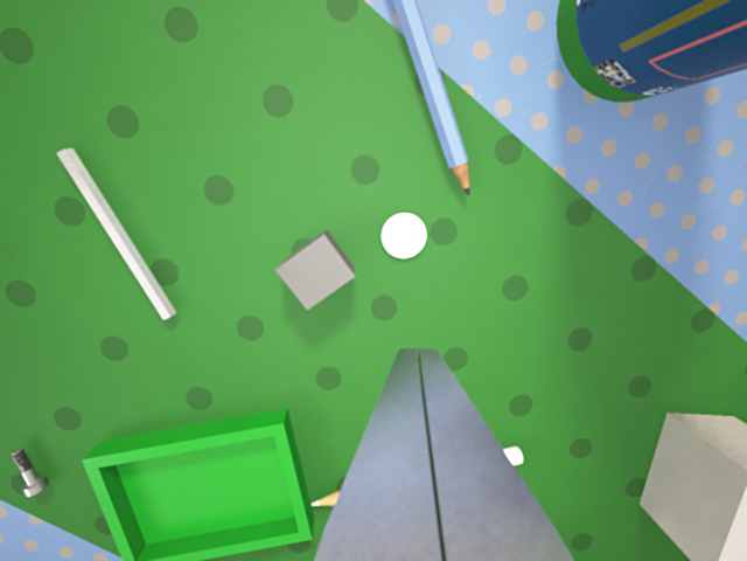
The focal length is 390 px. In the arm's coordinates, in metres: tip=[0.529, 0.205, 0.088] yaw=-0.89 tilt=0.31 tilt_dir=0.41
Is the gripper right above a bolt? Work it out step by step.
Bolt: at (28, 473)
Where the gripper would land: (391, 290)
Error right in the picture ~ -0.179 m
Error up in the picture ~ -0.088 m
Picture right, in the arm's axes = (cos(yaw), sin(yaw)) = (cos(-0.89), sin(-0.89)) = (0.629, -0.777)
Picture up, in the arm's axes = (-sin(yaw), cos(yaw)) = (0.777, 0.629)
Move = error right * picture right + error up * picture up = -0.179 * (0.629, -0.777) + (-0.088) * (0.777, 0.629) = (-0.181, 0.084) m
New position = tip + move = (0.529, 0.205) + (-0.181, 0.084) = (0.348, 0.289) m
Length of the move = sqrt((-0.181)**2 + 0.084**2) = 0.200 m
Lined up (within 0.02 m)? 0.200 >= 0.02, so no
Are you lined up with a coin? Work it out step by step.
Coin: at (404, 235)
Where the gripper would land: (391, 290)
Error right in the picture ~ 0.006 m
Error up in the picture ~ 0.026 m
Picture right, in the arm's axes = (cos(yaw), sin(yaw)) = (cos(-0.89), sin(-0.89)) = (0.629, -0.777)
Picture up, in the arm's axes = (-sin(yaw), cos(yaw)) = (0.777, 0.629)
Move = error right * picture right + error up * picture up = 0.006 * (0.629, -0.777) + 0.026 * (0.777, 0.629) = (0.024, 0.012) m
New position = tip + move = (0.529, 0.205) + (0.024, 0.012) = (0.553, 0.217) m
Length of the move = sqrt(0.024**2 + 0.012**2) = 0.027 m
Lined up (within 0.02 m)? 0.027 >= 0.02, so no
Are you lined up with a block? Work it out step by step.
Block: at (316, 269)
Where the gripper would land: (391, 290)
Error right in the picture ~ -0.034 m
Error up in the picture ~ 0.015 m
Picture right, in the arm's axes = (cos(yaw), sin(yaw)) = (cos(-0.89), sin(-0.89)) = (0.629, -0.777)
Picture up, in the arm's axes = (-sin(yaw), cos(yaw)) = (0.777, 0.629)
Move = error right * picture right + error up * picture up = -0.034 * (0.629, -0.777) + 0.015 * (0.777, 0.629) = (-0.010, 0.036) m
New position = tip + move = (0.529, 0.205) + (-0.010, 0.036) = (0.519, 0.241) m
Length of the move = sqrt((-0.010)**2 + 0.036**2) = 0.037 m
Lined up (within 0.02 m)? 0.037 >= 0.02, so no
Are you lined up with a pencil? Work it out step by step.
Pencil: at (433, 88)
Where the gripper would land: (391, 290)
Error right in the picture ~ 0.015 m
Error up in the picture ~ 0.087 m
Picture right, in the arm's axes = (cos(yaw), sin(yaw)) = (cos(-0.89), sin(-0.89)) = (0.629, -0.777)
Picture up, in the arm's axes = (-sin(yaw), cos(yaw)) = (0.777, 0.629)
Move = error right * picture right + error up * picture up = 0.015 * (0.629, -0.777) + 0.087 * (0.777, 0.629) = (0.077, 0.043) m
New position = tip + move = (0.529, 0.205) + (0.077, 0.043) = (0.606, 0.248) m
Length of the move = sqrt(0.077**2 + 0.043**2) = 0.088 m
Lined up (within 0.02 m)? 0.088 >= 0.02, so no
